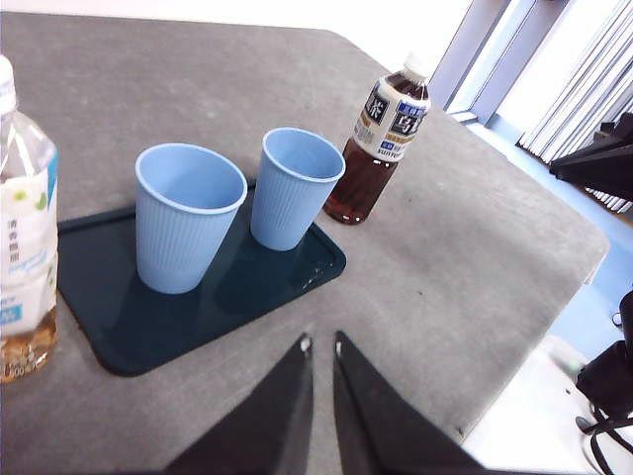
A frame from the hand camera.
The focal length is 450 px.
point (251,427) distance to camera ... 3.0 in
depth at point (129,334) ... 13.9 in
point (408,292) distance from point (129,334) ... 12.0 in
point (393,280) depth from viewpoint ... 20.8 in
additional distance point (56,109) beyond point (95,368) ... 7.6 in
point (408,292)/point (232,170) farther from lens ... point (408,292)
